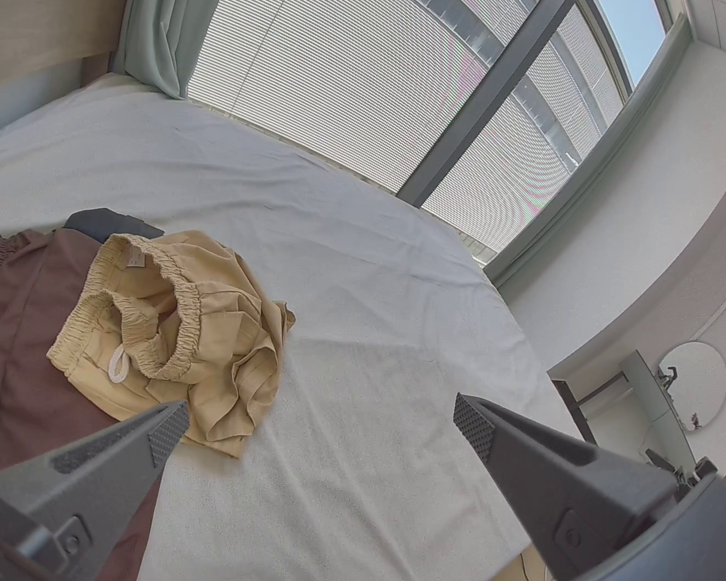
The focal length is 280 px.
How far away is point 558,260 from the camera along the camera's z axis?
6.218 ft

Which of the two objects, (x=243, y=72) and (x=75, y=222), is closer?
(x=75, y=222)

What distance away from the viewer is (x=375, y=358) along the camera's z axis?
0.558 meters

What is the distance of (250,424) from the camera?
0.309 meters

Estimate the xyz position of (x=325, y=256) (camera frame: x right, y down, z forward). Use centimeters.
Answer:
(-9.1, -8.1, 68.4)

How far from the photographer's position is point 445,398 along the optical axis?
605mm

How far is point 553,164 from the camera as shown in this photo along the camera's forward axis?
168.6cm

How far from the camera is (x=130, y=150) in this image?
46.4 cm

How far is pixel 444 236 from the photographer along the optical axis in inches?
60.14

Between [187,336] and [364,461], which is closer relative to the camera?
[187,336]

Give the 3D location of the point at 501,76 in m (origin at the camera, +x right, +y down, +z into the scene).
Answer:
(0.759, -1.067, 1.176)

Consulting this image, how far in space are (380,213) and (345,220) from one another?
28.9 cm

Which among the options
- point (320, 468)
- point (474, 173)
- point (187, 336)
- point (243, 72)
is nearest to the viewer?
point (187, 336)

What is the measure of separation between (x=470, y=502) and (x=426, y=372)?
0.913 ft

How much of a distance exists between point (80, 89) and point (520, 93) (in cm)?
197.6

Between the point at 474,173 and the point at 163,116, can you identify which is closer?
the point at 163,116

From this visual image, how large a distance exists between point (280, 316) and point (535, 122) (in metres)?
1.854

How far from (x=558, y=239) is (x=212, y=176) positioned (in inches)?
88.15

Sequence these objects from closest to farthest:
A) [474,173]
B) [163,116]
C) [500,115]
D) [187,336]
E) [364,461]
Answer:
1. [187,336]
2. [364,461]
3. [163,116]
4. [500,115]
5. [474,173]

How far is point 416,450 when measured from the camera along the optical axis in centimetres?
47.1

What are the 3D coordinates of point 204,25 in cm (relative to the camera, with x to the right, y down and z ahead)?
(-53.0, -93.8, 64.6)

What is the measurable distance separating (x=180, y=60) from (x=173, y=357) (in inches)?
44.81

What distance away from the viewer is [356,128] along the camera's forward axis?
1.277m
